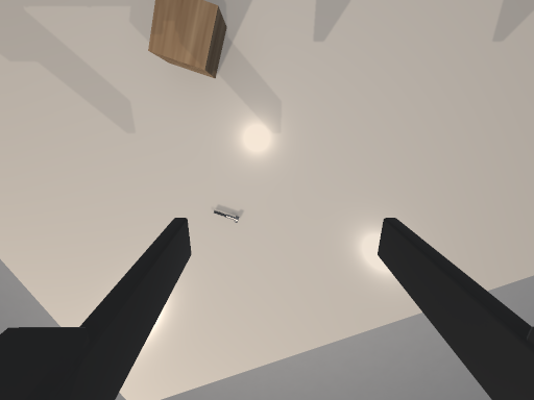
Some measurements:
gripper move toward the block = 0.054 m to the left / 0.102 m up / 0.053 m forward
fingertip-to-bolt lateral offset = 0.042 m to the left
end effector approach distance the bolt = 0.079 m
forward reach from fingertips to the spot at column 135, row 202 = 0.083 m
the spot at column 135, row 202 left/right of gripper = left
